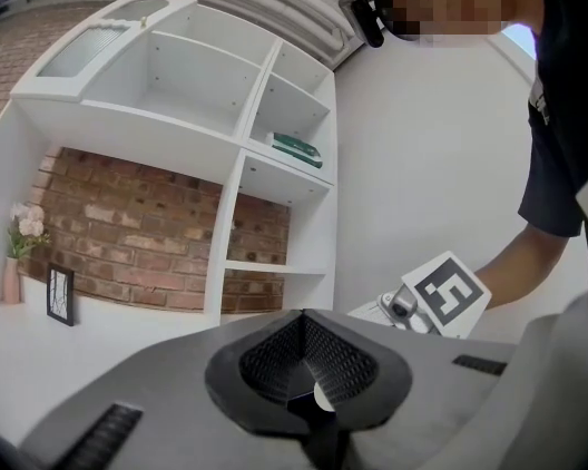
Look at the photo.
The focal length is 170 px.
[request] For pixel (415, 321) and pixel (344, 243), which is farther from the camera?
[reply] pixel (344, 243)
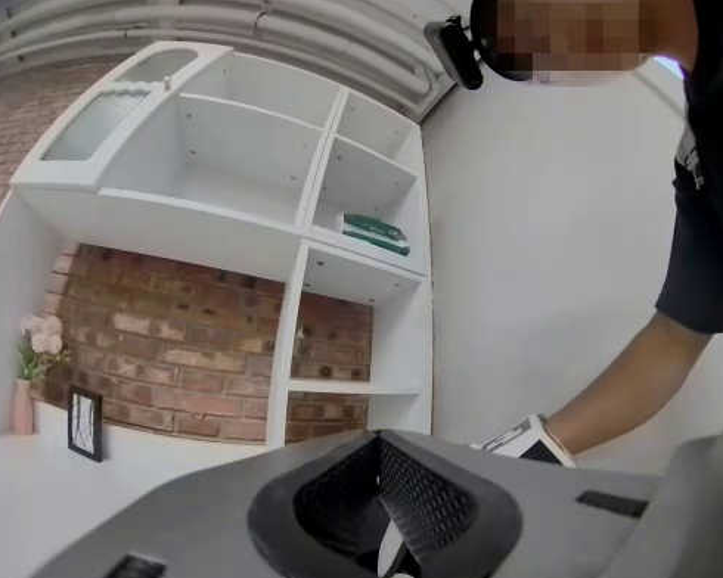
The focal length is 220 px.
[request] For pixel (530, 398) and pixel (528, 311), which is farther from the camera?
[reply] pixel (528, 311)
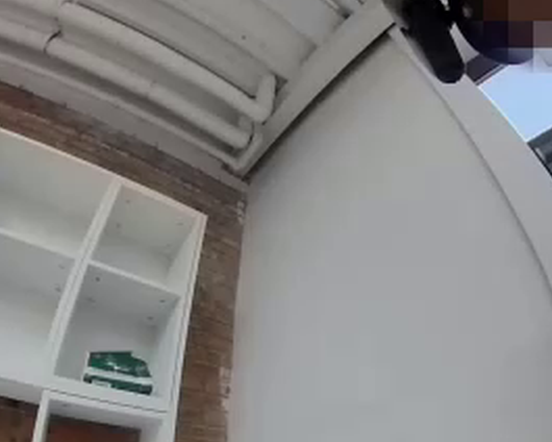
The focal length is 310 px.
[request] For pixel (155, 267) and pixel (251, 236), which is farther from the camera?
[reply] pixel (251, 236)
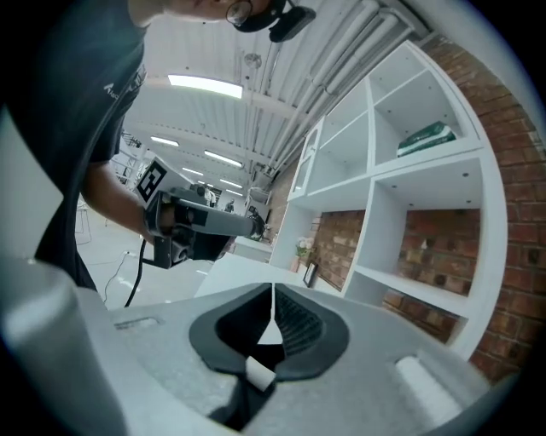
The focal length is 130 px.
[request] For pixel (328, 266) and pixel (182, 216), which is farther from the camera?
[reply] pixel (328, 266)
